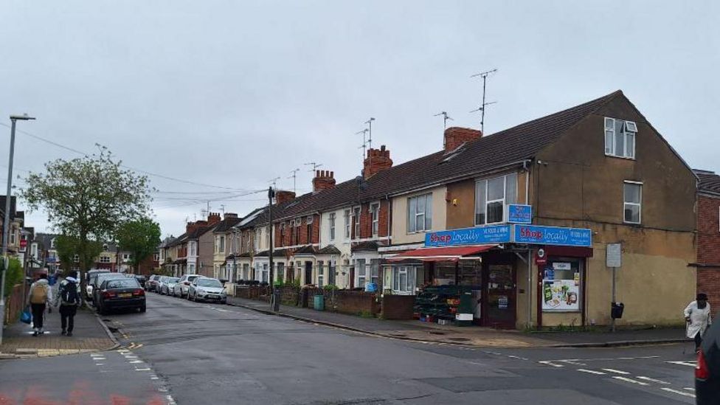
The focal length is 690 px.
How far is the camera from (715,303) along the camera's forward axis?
27.3 m

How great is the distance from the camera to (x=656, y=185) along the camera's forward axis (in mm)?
26297

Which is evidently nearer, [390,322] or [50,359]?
[50,359]

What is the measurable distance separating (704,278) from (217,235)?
48.4 m

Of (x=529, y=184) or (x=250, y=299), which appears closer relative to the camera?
(x=529, y=184)

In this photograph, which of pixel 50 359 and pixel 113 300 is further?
pixel 113 300

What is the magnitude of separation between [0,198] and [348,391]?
57.0 metres

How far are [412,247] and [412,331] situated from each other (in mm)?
8052

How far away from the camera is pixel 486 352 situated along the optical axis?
17297 mm

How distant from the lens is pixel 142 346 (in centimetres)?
1745

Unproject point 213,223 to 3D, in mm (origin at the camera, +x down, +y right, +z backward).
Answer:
(2400, -16425, -77625)

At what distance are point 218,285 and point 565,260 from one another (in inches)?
910

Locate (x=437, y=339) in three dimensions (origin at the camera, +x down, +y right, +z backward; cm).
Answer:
(404, 227, -2038)

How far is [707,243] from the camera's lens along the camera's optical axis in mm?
27344

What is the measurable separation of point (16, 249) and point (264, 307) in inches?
1215

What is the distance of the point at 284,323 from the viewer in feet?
82.6

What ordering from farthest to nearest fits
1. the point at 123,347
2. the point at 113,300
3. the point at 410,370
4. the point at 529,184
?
the point at 113,300 > the point at 529,184 > the point at 123,347 > the point at 410,370

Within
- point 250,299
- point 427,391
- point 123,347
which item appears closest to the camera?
point 427,391

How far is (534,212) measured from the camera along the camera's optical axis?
23484mm

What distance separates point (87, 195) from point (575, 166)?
2101cm

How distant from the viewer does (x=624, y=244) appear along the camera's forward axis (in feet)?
82.8

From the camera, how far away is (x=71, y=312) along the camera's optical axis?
19.3 meters

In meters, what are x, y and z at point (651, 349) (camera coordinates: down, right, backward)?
(4.14, 8.20, -19.50)
